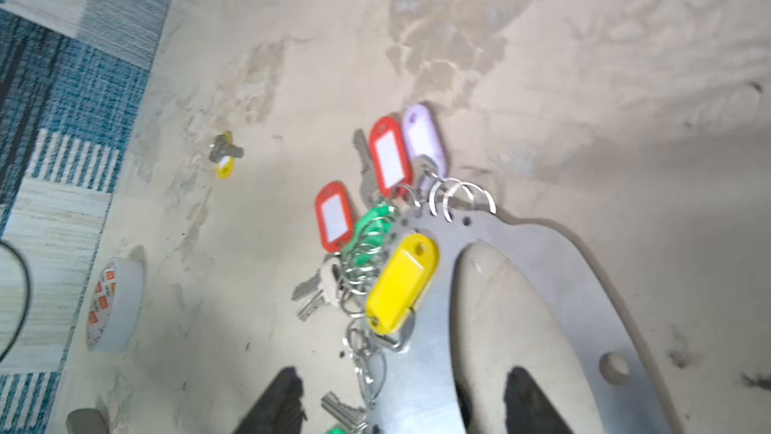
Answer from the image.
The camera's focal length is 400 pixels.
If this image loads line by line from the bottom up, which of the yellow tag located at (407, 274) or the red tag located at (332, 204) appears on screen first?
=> the yellow tag
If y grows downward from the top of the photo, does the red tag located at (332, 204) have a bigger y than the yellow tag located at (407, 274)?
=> no
